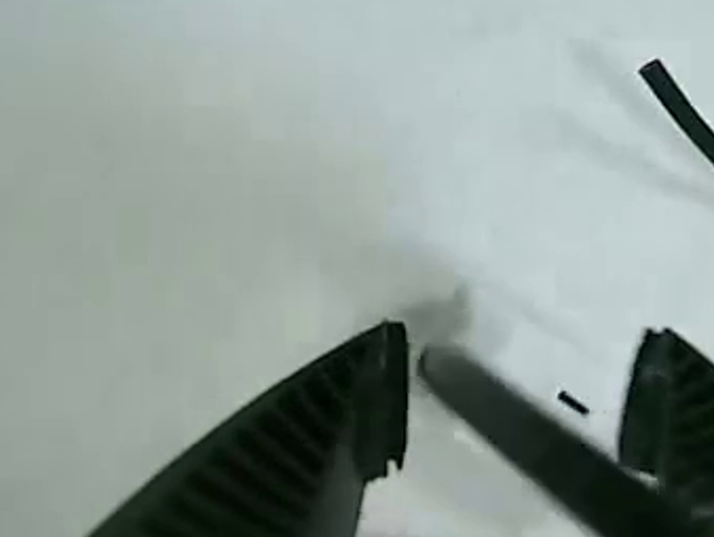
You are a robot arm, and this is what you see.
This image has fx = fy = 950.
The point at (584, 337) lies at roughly 21.0 centimeters from the camera.
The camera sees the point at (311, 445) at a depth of 10.2 centimeters.
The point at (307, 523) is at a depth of 9.4 centimeters.
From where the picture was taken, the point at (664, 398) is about 11.3 centimeters away.
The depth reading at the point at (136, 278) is 20.6 centimeters.
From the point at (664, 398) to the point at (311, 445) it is 4.4 centimeters.
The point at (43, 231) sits 20.7 centimeters from the camera.
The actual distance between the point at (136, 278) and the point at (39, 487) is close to 4.5 centimeters.
